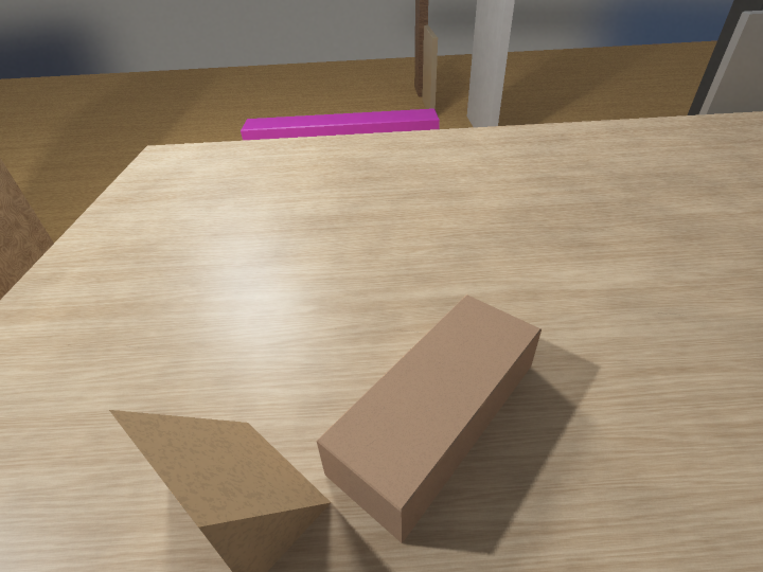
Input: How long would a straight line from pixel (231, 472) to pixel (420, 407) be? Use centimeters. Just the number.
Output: 10
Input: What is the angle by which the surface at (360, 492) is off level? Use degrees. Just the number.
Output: 90
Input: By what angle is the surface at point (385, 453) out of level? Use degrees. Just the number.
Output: 0
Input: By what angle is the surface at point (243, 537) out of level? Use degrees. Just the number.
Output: 90
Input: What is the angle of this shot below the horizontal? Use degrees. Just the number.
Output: 40
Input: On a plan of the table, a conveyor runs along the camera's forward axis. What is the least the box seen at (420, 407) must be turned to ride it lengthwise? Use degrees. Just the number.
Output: 42
